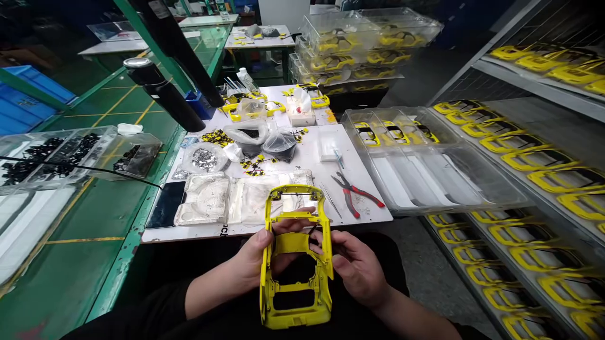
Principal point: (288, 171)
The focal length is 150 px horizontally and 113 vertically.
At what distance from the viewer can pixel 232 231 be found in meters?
0.358

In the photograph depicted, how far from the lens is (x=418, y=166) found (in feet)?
2.023

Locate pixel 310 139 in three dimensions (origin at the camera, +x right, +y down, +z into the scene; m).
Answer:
(0.080, -0.153, 0.531)

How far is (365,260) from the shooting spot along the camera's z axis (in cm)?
22.5

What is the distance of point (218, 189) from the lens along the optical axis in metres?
0.389

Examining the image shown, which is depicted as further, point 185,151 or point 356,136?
point 356,136

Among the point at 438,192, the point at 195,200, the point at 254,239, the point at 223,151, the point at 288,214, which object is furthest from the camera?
the point at 438,192

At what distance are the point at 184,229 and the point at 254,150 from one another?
336mm

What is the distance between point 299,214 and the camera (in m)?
0.242

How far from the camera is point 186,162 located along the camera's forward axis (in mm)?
461

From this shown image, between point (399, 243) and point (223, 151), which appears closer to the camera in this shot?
point (223, 151)

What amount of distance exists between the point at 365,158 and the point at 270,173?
15.22 inches

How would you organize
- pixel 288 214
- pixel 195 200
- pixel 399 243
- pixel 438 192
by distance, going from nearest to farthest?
pixel 288 214 < pixel 195 200 < pixel 438 192 < pixel 399 243

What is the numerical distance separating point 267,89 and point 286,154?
112.68 inches

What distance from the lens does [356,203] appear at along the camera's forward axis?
39.3 centimetres

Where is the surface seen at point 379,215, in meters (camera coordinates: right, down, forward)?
(0.230, 0.147, 0.372)

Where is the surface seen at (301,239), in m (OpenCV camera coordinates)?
(0.024, 0.155, 0.258)

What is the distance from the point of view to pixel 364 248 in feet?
0.765

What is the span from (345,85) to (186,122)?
102.2cm

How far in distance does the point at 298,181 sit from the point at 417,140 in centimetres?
65.0

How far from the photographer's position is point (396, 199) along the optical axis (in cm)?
54.4

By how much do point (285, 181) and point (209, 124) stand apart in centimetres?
48.8
